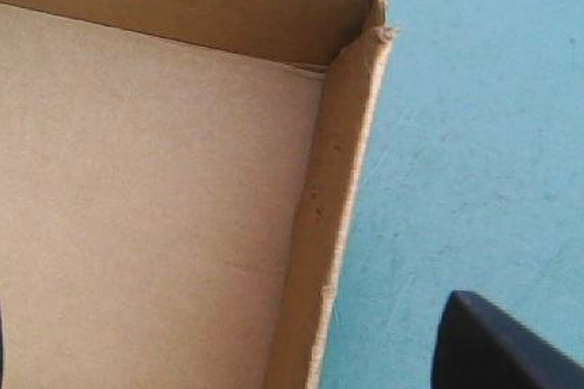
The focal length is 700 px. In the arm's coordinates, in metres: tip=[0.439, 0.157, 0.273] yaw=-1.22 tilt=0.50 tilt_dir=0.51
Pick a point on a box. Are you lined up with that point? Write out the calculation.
Box: at (98, 121)
Spot straight below the gripper: (245, 284)
Offset right in the image ≈ -0.067 m
Offset up in the image ≈ 0.070 m
Image right, in the arm's axes = (cos(yaw), sin(yaw)) = (cos(-1.22), sin(-1.22)) = (0.344, -0.939)
Image up, in the arm's axes = (-sin(yaw), cos(yaw)) = (0.939, 0.344)
Move = offset right * image right + offset up * image up = -0.067 * (0.344, -0.939) + 0.070 * (0.939, 0.344) = (0.043, 0.087) m
New position = tip + move = (0.439, 0.157) + (0.043, 0.087) = (0.482, 0.244) m
Length of the move = sqrt(0.043^2 + 0.087^2) = 0.097 m
Lined up (within 0.02 m)? 0.097 >= 0.02, so no
